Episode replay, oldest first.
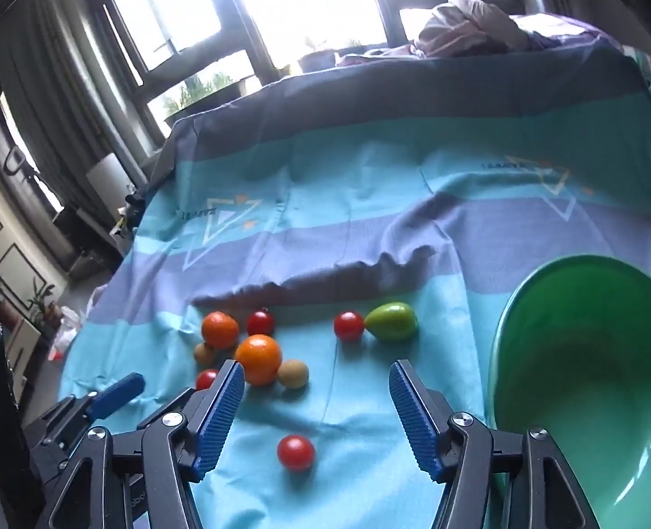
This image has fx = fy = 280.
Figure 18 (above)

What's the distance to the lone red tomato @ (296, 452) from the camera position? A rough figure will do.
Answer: 0.16 m
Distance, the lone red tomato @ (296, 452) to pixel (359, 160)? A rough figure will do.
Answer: 0.45 m
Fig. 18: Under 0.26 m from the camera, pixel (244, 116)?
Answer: no
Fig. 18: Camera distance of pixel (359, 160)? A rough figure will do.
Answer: 0.47 m
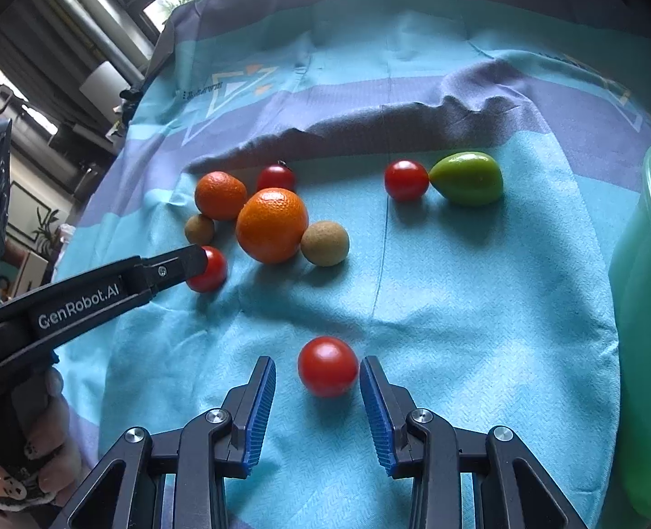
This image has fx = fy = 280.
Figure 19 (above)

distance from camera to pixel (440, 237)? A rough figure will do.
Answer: 0.15 m
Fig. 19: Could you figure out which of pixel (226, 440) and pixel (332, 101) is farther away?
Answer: pixel (332, 101)
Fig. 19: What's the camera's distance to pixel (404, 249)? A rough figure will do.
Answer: 0.16 m
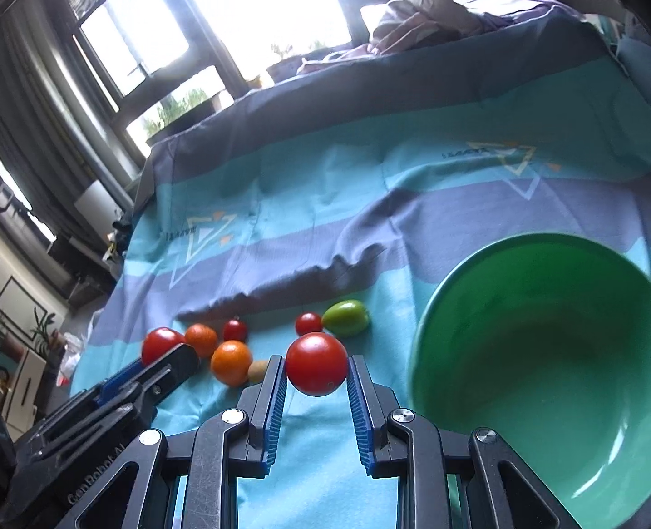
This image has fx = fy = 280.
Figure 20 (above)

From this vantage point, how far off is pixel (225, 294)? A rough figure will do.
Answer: 0.33 m
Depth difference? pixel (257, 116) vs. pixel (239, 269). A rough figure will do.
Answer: 0.15 m
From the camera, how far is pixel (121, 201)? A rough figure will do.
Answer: 1.03 m
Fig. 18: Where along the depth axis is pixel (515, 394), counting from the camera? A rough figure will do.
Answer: 0.16 m
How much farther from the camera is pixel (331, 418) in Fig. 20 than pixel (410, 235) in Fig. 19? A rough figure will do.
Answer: 0.05 m
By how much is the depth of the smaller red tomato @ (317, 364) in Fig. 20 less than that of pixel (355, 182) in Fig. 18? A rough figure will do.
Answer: 0.34 m
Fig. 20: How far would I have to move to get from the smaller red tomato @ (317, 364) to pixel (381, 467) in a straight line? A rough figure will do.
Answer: 0.05 m
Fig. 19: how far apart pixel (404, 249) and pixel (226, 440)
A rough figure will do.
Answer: 0.13 m
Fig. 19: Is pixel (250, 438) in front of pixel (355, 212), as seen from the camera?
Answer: yes
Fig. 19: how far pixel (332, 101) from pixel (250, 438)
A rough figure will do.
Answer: 0.29 m
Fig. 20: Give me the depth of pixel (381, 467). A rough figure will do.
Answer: 0.06 m
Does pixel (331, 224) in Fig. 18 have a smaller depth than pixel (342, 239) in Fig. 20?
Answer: no
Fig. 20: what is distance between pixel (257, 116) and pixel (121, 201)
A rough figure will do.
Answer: 0.94 m
